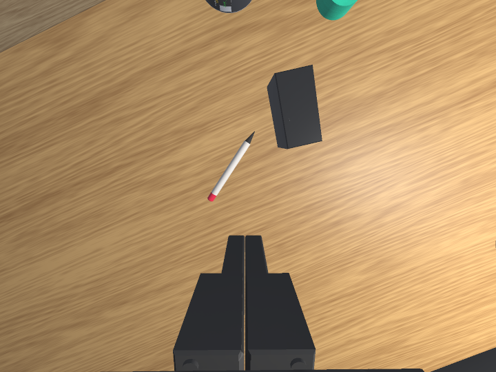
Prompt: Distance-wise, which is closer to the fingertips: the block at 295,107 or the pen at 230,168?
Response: pen

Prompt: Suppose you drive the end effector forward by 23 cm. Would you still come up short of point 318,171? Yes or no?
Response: no

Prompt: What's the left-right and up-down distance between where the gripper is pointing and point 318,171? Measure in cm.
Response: right by 10.1, up by 4.8

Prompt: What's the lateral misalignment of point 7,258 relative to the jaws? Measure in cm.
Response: left by 33.2

